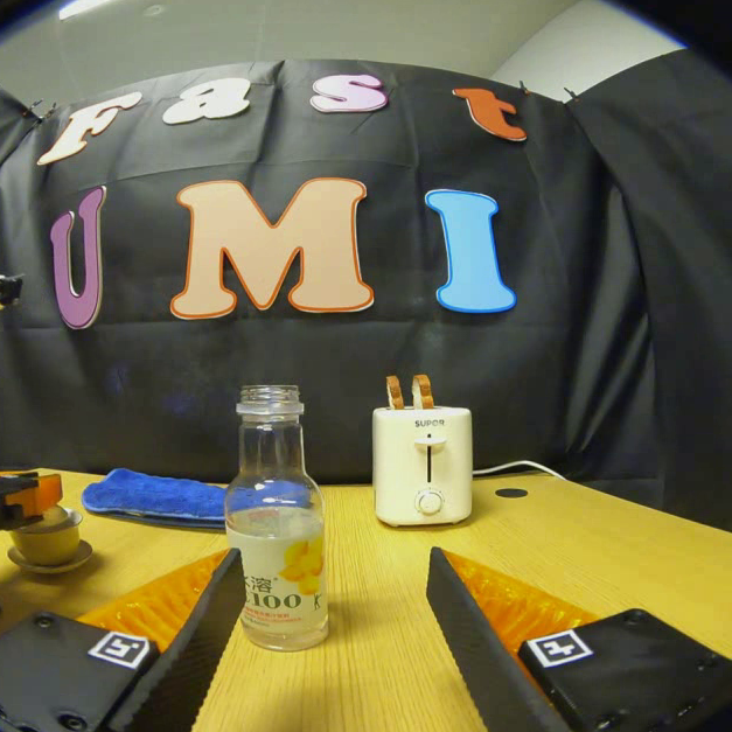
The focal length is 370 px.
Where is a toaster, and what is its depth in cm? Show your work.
Position in the image: (423, 465)
Edge pixels: (373, 451), (473, 451)
Apparent size = 473 - 373 = 100 px
Physical size: about 14.7 cm
Distance from the camera = focal length * physical size / apparent size = 370 * 14.7 / 100 = 54.4 cm
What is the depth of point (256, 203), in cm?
71.9
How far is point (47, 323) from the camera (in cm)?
70.8
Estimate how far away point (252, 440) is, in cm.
23.9
